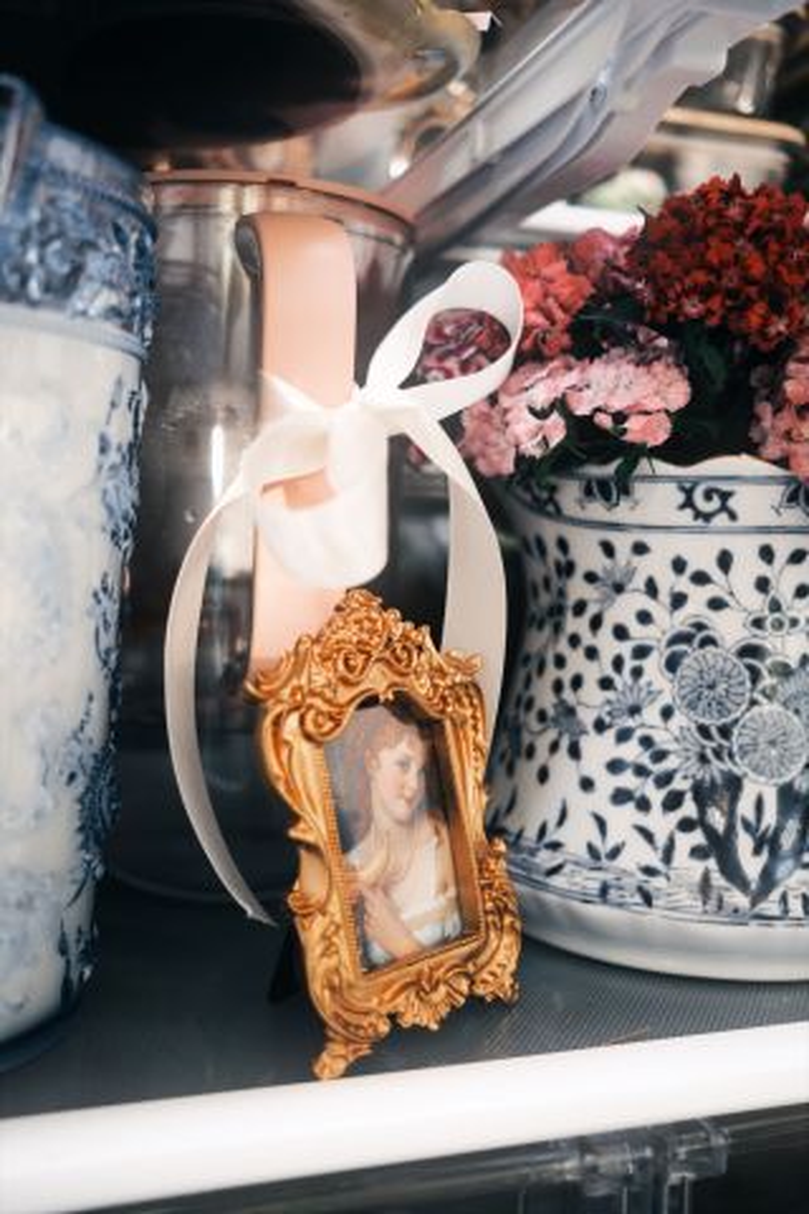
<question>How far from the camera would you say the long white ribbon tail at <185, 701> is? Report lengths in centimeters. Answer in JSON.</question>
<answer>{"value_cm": 48.9}</answer>
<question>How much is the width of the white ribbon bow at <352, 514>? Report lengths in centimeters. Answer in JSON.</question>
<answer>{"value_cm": 7.6}</answer>
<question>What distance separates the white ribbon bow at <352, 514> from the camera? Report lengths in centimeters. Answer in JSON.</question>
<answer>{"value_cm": 46.9}</answer>
